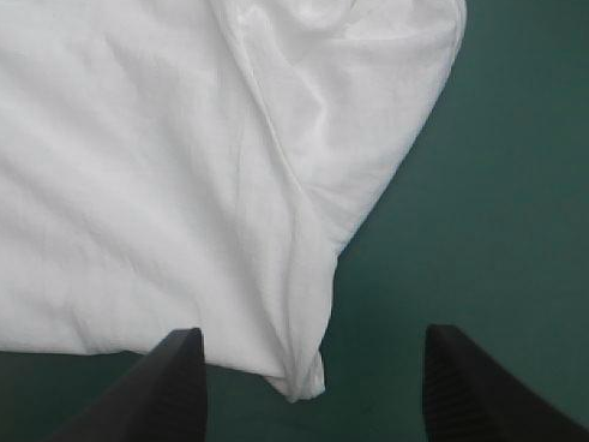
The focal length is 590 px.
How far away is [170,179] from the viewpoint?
0.301 m

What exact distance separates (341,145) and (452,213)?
0.229 ft

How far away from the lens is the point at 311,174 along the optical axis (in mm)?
275

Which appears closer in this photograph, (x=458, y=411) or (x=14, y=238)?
(x=458, y=411)

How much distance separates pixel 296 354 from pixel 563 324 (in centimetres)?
13.1

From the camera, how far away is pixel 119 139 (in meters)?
0.307

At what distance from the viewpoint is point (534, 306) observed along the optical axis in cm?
29.4

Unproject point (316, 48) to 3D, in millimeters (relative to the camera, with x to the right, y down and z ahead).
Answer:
(10, -83, 285)

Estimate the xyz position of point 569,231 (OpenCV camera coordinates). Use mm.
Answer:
(137, 5, 296)

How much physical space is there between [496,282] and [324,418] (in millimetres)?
108

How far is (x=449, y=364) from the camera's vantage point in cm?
10.1

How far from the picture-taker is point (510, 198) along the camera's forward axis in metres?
0.300

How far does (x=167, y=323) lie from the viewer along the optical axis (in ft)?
0.971

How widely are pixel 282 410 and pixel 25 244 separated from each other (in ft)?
0.507

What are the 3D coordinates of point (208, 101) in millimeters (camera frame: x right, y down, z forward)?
(-43, -59, 294)

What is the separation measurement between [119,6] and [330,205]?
0.158m

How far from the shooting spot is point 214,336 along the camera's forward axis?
29.4cm

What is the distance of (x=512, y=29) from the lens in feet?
1.015

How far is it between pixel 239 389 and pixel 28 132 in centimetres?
17.2

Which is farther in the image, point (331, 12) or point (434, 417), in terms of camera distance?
point (331, 12)
